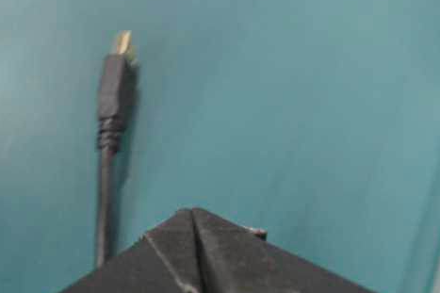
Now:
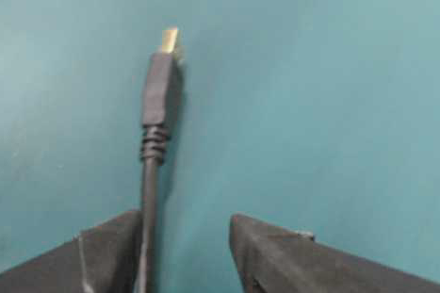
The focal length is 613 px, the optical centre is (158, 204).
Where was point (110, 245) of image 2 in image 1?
on the gripper
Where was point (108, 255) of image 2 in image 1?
on the gripper
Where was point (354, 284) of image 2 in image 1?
on the gripper
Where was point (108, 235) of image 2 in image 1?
on the gripper
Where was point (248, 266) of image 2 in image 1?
on the gripper
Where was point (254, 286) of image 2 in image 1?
on the gripper
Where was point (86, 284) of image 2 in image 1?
on the gripper
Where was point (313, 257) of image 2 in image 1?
on the gripper
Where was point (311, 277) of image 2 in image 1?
on the gripper
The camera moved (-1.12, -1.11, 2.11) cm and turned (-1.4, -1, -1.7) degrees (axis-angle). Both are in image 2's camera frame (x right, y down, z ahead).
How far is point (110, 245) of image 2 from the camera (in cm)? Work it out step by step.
In image 1: it moves with the camera, so can't triangulate
Estimated depth ≈ 11.8 cm
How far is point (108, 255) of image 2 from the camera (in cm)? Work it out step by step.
In image 1: it moves with the camera, so can't triangulate
Estimated depth ≈ 11.1 cm
